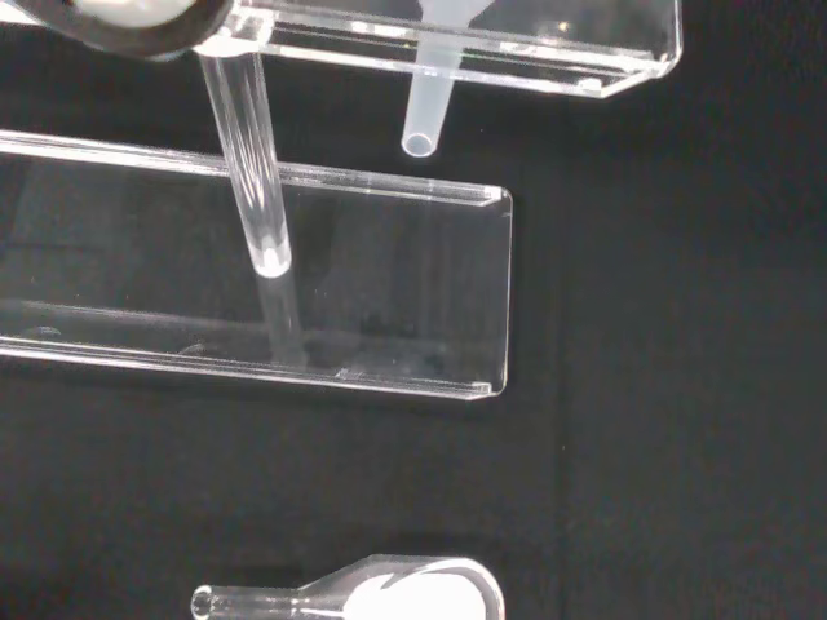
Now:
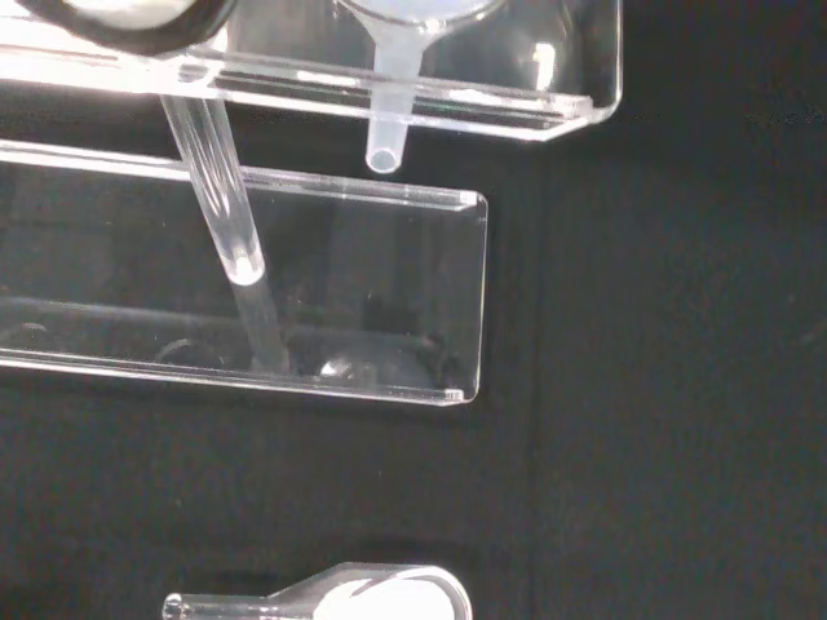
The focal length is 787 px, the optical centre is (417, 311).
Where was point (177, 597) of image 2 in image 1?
[207, 589]
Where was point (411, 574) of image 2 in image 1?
[442, 565]
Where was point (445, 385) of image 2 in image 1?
[472, 378]
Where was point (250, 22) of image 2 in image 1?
out of view
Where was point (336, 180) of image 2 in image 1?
[361, 174]
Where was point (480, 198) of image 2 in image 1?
[504, 193]
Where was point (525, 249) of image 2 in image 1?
[549, 245]
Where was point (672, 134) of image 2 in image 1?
[693, 133]
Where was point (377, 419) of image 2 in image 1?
[404, 412]
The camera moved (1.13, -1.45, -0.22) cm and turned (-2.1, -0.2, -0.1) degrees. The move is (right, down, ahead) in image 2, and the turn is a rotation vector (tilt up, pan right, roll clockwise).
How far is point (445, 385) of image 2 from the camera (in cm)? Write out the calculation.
In image 1: (472, 378)
Lens distortion: small
With the camera's turn undone = (472, 378) rotated by (2.1, 0.2, 0.1) degrees = (475, 349)
Parallax in y = 349 - 385 = -36 px
Pixels from centre = 349 - 311 = 38 px
Depth = (focal length * move down - pixels from centre * move ahead) / parallax = (787 * (-1.45) - 38 * (-0.22)) / (-36) = (-1141.15 - (-8.36)) / (-36) = -1132.79 / (-36) = 31.5 cm
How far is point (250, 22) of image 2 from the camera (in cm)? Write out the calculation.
In image 1: out of view, so can't triangulate
Estimated depth ≈ 15.5 cm
